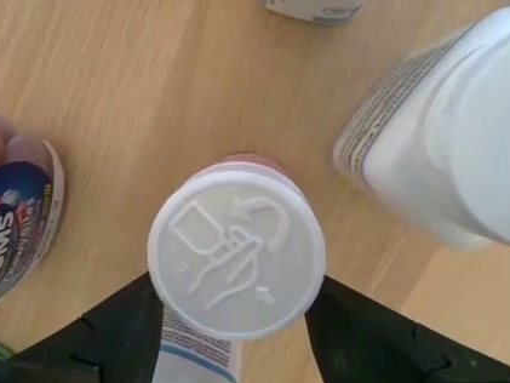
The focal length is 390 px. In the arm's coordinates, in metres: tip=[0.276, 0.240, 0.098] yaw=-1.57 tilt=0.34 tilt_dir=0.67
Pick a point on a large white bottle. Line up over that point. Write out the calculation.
Large white bottle: pixel (499, 121)
Where the gripper would land: (237, 289)
Gap right in the image ~ 0.048 m
Gap up in the image ~ 0.038 m
Image right, in the arm's axes = (cos(yaw), sin(yaw)) = (cos(-1.57), sin(-1.57)) = (0.001, -1.000)
Image up, in the arm's axes = (-sin(yaw), cos(yaw)) = (1.000, 0.001)
Move = gap right * image right + gap up * image up = 0.048 * (0.001, -1.000) + 0.038 * (1.000, 0.001) = (0.038, -0.048) m
New position = tip + move = (0.276, 0.240) + (0.038, -0.048) = (0.314, 0.192) m
Length of the move = sqrt(0.038**2 + (-0.048)**2) = 0.061 m
Lined up already (within 0.02 m)? 0.061 >= 0.02, so no
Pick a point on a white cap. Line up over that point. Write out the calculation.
White cap: pixel (175, 291)
Where the gripper would land: (237, 289)
Gap right in the image ~ -0.009 m
Gap up in the image ~ 0.006 m
Image right, in the arm's axes = (cos(yaw), sin(yaw)) = (cos(-1.57), sin(-1.57)) = (0.001, -1.000)
Image up, in the arm's axes = (-sin(yaw), cos(yaw)) = (1.000, 0.001)
Move = gap right * image right + gap up * image up = -0.009 * (0.001, -1.000) + 0.006 * (1.000, 0.001) = (0.006, 0.009) m
New position = tip + move = (0.276, 0.240) + (0.006, 0.009) = (0.282, 0.249) m
Length of the move = sqrt(0.006**2 + 0.009**2) = 0.011 m
Lined up already (within 0.02 m)? 0.011 < 0.02, so yes
